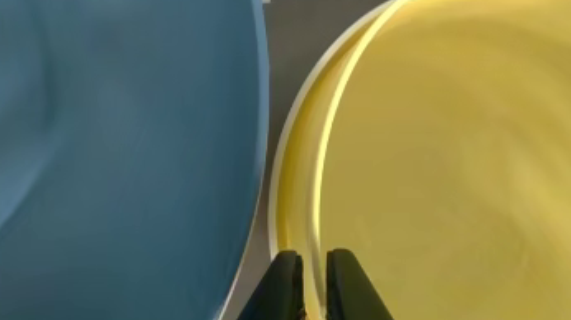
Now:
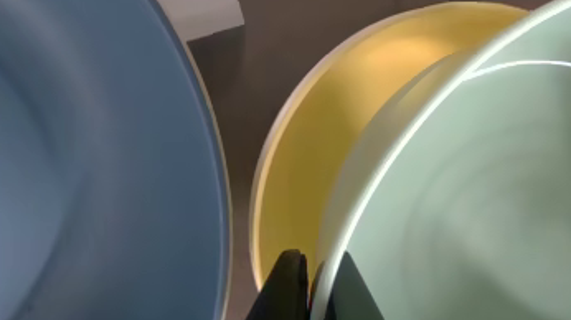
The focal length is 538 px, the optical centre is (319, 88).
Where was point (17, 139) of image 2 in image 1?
[22, 55]
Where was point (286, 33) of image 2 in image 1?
[310, 20]
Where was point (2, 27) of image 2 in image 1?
out of view
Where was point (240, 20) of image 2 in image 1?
out of view
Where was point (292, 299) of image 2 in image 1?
on the gripper
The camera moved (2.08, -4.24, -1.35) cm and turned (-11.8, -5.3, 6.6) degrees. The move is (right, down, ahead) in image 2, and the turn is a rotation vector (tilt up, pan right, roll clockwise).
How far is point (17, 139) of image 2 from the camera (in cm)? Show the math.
In image 1: (22, 55)
Lens distortion: small
Corrected for the turn = (22, 55) rotated by (11.8, 5.3, -6.6) degrees = (69, -23)
Parallax in y = -23 - 139 = -162 px
Pixels from centre = -23 - 88 = -111 px
Depth = (focal length · move down - pixels from centre · move ahead) / parallax = (538 · (-4.24) - (-111) · (-1.35)) / (-162) = (-2281.12 - 149.85) / (-162) = -2430.97 / (-162) = 15.0 cm
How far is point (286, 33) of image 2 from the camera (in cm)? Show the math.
In image 1: (310, 20)
Lens distortion: small
Corrected for the turn = (310, 20) rotated by (11.8, 5.3, -6.6) degrees = (346, -99)
Parallax in y = -99 - 33 = -132 px
Pixels from centre = -99 - 88 = -187 px
Depth = (focal length · move down - pixels from centre · move ahead) / parallax = (538 · (-4.24) - (-187) · (-1.35)) / (-132) = (-2281.12 - 252.45) / (-132) = -2533.57 / (-132) = 19.2 cm
